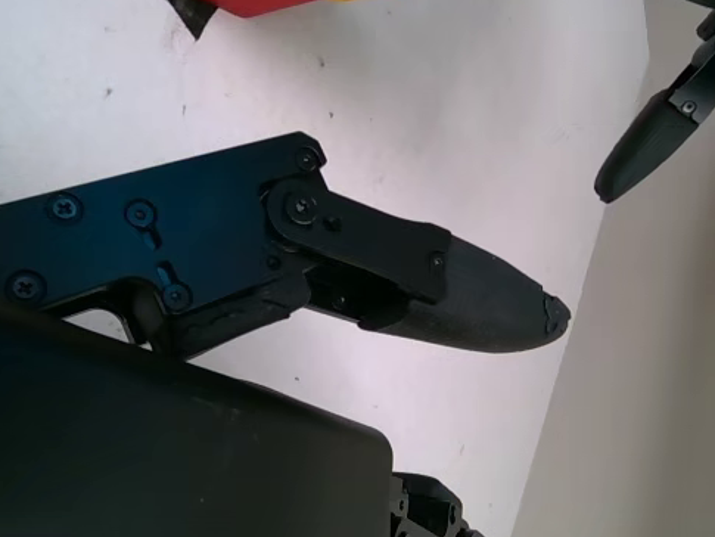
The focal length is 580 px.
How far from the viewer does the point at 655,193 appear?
105.4 cm

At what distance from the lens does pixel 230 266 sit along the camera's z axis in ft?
0.273

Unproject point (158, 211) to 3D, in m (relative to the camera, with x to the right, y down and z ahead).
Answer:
(-0.028, -0.008, 0.080)

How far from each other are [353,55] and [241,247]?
0.257 metres

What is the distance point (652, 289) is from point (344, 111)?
33.34 inches

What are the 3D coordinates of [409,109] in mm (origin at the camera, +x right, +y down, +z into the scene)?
(32, -99, 368)

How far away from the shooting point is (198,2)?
0.231 m

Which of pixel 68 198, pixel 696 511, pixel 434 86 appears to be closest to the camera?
pixel 68 198

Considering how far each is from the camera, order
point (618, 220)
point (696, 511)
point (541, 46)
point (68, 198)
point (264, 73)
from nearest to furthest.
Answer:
point (68, 198) → point (264, 73) → point (541, 46) → point (696, 511) → point (618, 220)

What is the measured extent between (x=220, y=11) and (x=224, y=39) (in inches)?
0.43

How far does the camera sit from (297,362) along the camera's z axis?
0.300 meters

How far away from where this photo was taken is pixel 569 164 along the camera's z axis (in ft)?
2.168

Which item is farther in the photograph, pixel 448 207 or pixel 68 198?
pixel 448 207

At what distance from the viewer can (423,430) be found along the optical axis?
427 millimetres

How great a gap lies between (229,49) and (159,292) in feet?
0.644

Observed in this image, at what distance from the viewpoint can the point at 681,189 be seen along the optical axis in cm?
104.2

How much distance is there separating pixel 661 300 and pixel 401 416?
29.44 inches

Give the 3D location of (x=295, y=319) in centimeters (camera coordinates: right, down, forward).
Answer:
(-3.2, 2.6, 29.7)

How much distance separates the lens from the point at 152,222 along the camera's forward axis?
79 millimetres

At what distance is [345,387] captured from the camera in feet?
1.111

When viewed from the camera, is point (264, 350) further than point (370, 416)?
No

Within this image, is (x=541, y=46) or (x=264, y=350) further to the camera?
(x=541, y=46)

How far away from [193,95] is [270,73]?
4.7 cm
